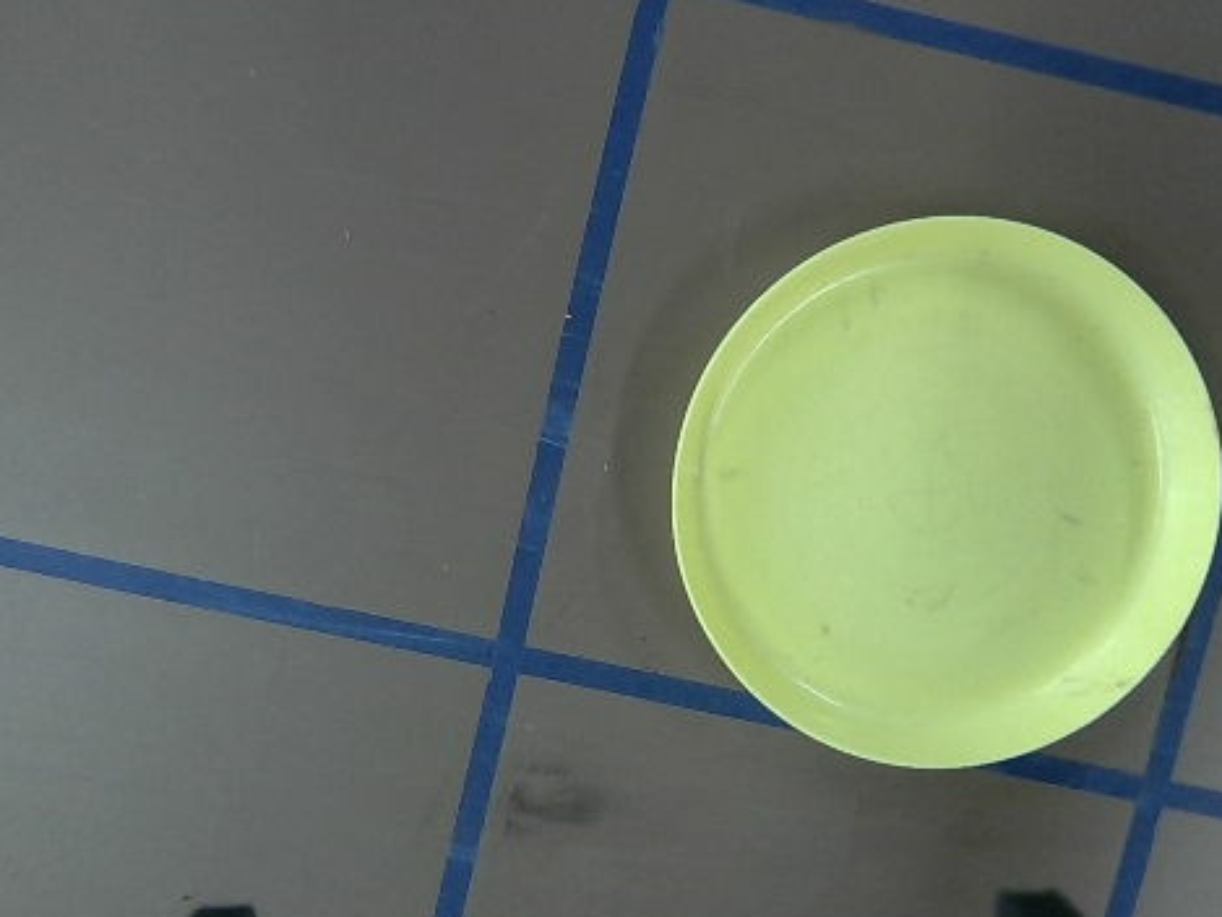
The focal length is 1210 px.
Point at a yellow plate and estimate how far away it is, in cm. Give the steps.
Position in the image: (947, 478)
Edges: (673, 491), (1220, 491)
Apparent size = 1220 - 673 = 547 px
True size: about 18.5 cm
Depth = focal length * true size / apparent size = 1210 * 18.5 / 547 = 40.9 cm
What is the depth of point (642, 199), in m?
0.405
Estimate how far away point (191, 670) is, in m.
0.418
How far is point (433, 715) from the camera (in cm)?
42.1
